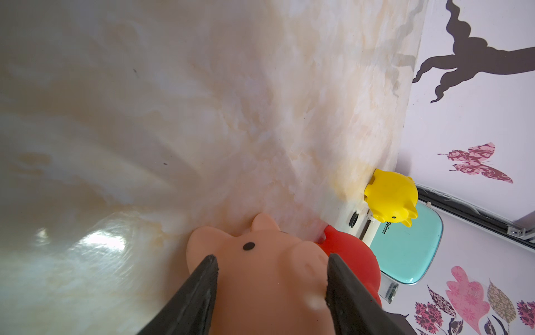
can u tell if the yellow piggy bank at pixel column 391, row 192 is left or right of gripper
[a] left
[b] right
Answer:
[b] right
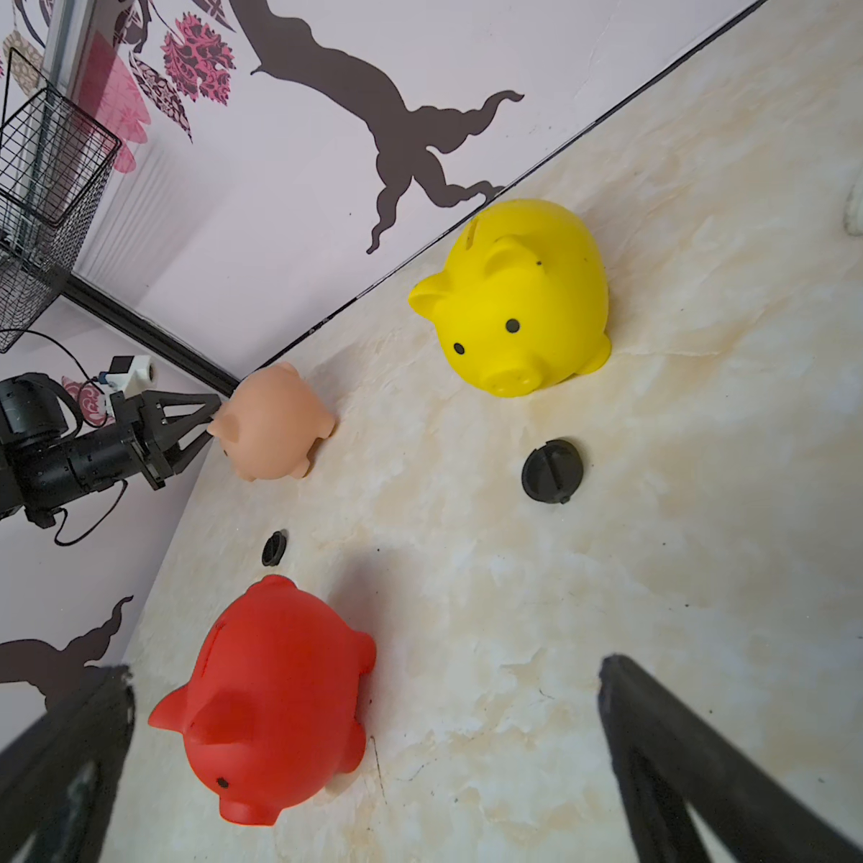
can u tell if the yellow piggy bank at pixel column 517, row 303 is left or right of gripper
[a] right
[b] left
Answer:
[a] right
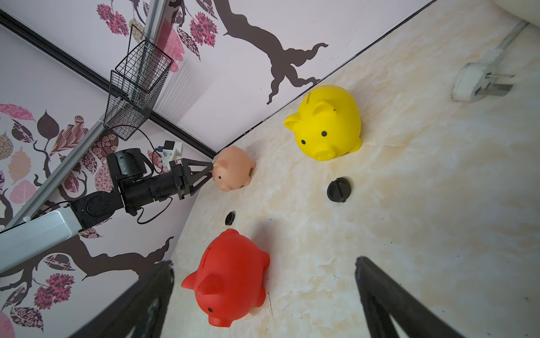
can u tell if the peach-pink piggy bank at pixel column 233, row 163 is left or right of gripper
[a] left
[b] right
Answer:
[a] left
